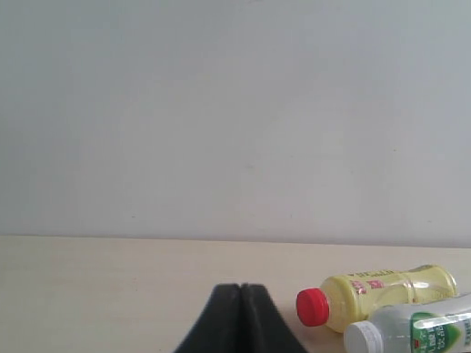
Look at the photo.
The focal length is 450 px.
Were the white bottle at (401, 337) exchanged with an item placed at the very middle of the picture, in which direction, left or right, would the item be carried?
right
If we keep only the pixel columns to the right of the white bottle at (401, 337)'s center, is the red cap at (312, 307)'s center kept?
no
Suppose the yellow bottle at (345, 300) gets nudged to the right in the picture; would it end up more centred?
no
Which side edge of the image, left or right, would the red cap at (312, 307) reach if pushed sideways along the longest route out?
left
